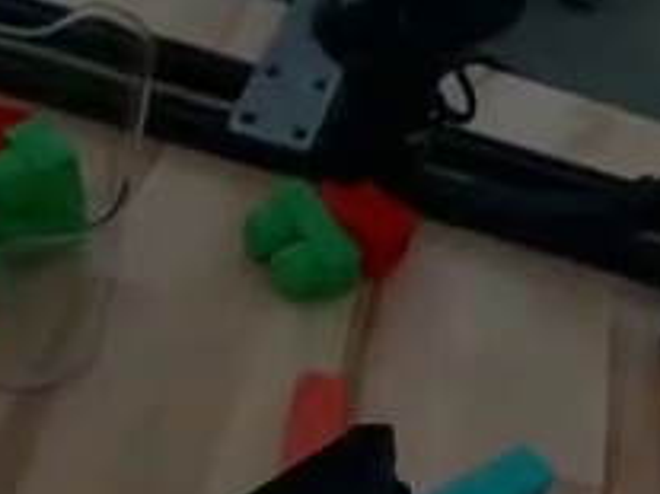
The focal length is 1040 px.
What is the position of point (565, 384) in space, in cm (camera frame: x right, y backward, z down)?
(12.9, -55.0, 7.5)

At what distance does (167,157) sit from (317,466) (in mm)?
548

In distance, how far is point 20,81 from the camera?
0.642 m

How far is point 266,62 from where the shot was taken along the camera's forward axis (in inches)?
26.34

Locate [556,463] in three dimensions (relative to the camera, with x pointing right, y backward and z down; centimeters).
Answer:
(11.4, -50.9, 11.0)

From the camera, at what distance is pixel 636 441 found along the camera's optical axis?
52.7 cm

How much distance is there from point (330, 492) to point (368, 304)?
48.3 centimetres

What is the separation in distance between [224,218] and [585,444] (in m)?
0.235

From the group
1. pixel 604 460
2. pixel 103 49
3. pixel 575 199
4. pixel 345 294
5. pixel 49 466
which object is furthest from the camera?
pixel 103 49

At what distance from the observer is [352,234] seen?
1.870 feet

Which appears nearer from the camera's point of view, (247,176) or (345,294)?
(345,294)

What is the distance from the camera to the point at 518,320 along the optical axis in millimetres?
579

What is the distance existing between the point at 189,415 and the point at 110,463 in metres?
0.043

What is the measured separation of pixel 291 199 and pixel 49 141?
0.406 ft

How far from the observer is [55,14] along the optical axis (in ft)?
2.249

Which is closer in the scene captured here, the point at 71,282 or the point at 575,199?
the point at 71,282

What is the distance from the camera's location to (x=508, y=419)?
525 mm

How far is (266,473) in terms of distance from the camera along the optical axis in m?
0.480

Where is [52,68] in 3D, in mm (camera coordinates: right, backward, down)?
(-155, -644, -102)

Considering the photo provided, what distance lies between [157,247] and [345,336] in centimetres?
11.1

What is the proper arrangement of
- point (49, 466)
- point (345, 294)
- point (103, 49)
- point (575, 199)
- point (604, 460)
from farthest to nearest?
point (103, 49) > point (575, 199) > point (345, 294) > point (604, 460) > point (49, 466)

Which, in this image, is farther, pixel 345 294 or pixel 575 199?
pixel 575 199

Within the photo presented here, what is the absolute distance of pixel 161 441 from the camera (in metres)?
0.485
